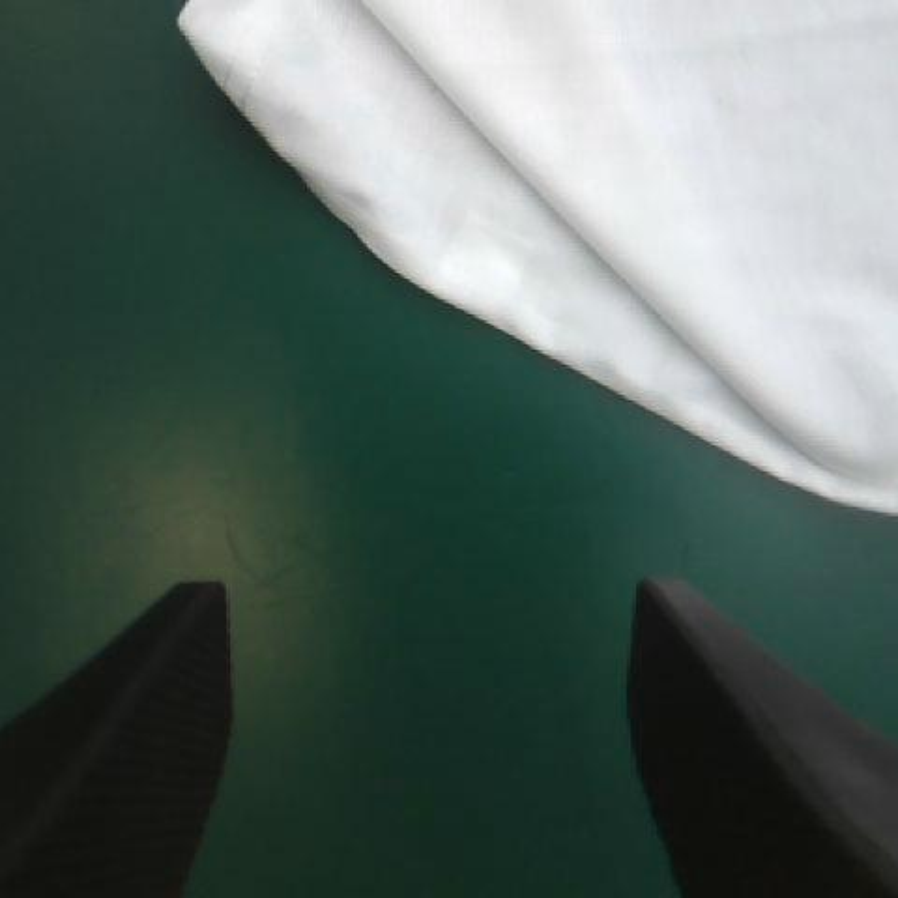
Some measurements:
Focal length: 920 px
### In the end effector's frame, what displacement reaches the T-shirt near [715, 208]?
Seen from the gripper's frame, the fingertips reach the T-shirt near [715, 208] by moving 0.072 metres right, 0.035 metres up and 0.132 metres forward.

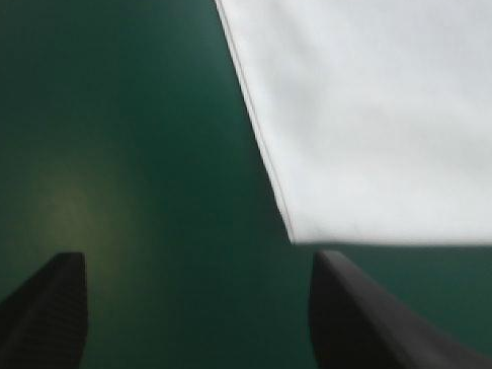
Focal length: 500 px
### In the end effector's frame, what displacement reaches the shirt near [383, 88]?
Seen from the gripper's frame, the fingertips reach the shirt near [383, 88] by moving 0.085 metres right, 0.019 metres up and 0.125 metres forward.

